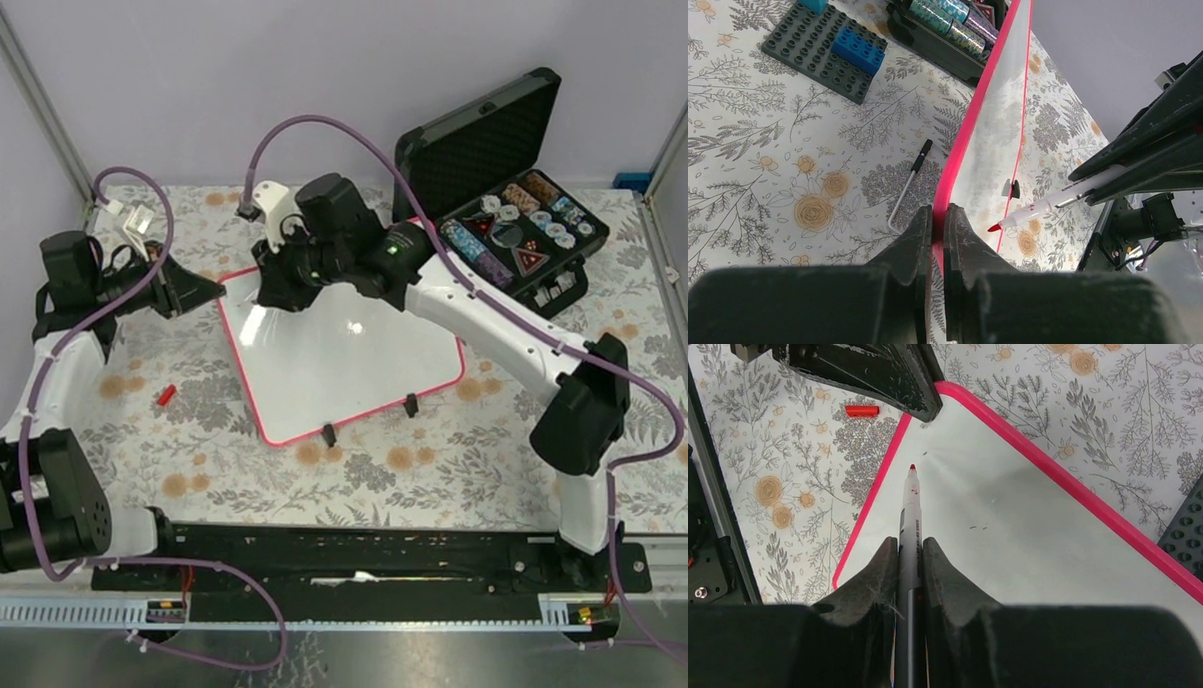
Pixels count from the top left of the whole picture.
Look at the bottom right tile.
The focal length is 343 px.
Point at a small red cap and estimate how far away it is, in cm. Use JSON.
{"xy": [861, 409], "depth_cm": 42.3}
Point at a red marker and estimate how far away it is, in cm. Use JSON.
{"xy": [911, 506], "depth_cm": 16.3}
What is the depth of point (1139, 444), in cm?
36.7
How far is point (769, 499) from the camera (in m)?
0.44
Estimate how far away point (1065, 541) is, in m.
0.17
